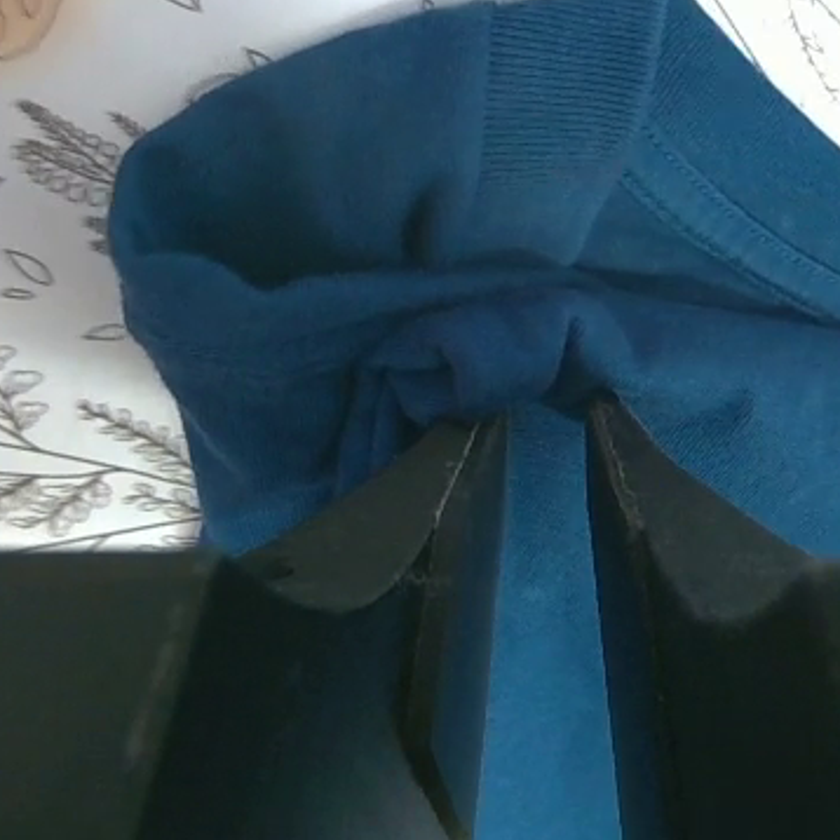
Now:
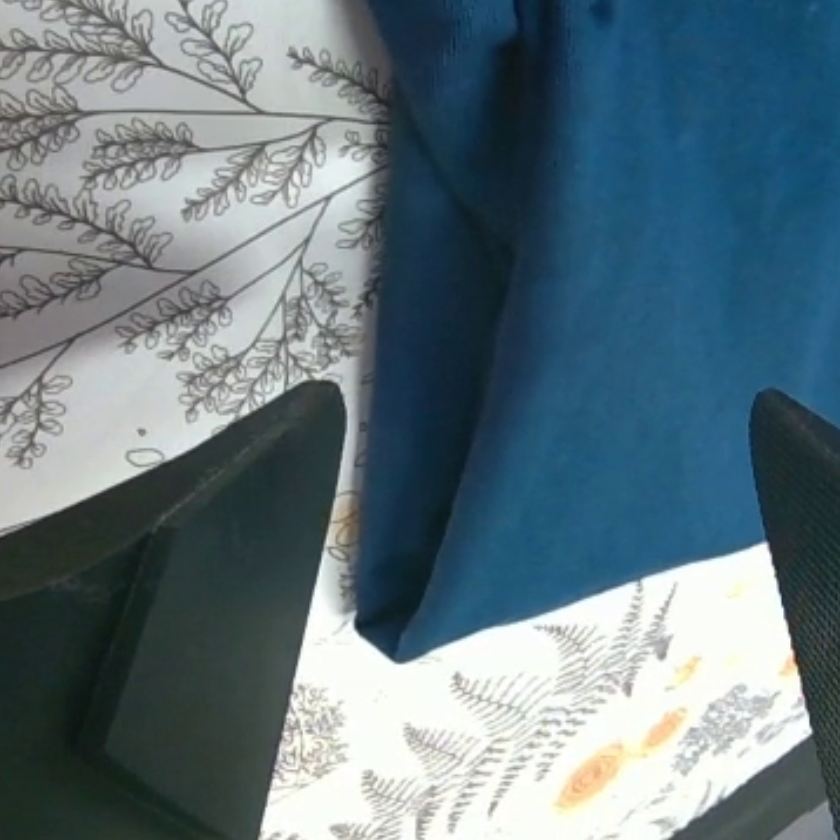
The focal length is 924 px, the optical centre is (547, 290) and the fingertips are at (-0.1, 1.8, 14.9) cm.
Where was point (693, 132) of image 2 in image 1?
[544, 587]
